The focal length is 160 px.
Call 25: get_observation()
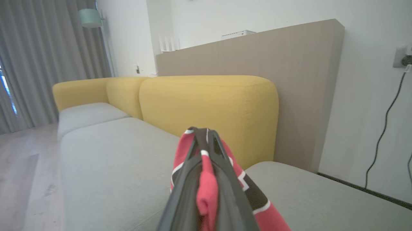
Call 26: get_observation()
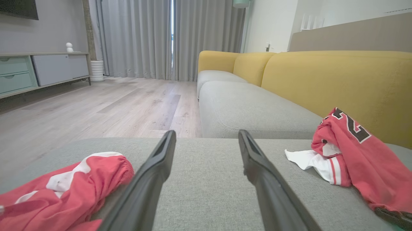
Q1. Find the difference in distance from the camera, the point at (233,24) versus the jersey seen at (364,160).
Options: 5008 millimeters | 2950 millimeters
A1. 2950 millimeters

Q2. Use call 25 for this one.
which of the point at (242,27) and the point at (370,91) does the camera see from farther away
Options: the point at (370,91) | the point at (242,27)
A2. the point at (242,27)

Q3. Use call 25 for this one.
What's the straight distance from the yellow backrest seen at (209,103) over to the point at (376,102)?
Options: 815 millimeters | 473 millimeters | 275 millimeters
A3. 815 millimeters

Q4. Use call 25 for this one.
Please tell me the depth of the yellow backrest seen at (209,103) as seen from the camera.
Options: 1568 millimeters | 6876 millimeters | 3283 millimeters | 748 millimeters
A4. 748 millimeters

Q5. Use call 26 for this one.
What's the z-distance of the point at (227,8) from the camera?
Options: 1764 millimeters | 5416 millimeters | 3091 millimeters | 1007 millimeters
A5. 3091 millimeters

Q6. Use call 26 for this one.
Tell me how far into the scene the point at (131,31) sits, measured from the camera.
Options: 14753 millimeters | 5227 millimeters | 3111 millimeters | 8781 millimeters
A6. 3111 millimeters

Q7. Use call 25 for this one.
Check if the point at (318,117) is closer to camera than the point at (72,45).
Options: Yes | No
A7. Yes

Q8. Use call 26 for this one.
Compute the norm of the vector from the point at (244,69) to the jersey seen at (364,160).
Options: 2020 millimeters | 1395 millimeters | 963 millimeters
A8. 2020 millimeters

